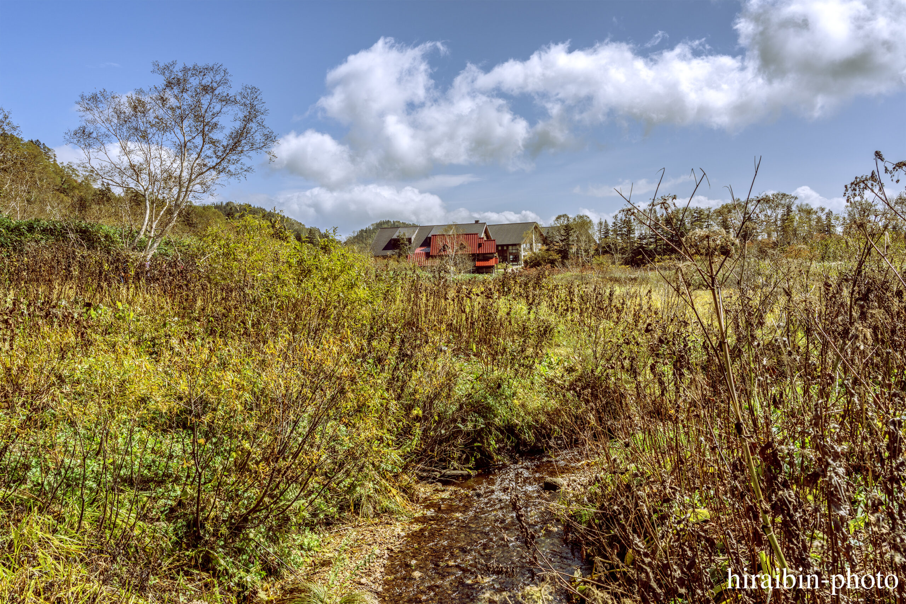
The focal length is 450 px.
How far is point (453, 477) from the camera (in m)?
4.75
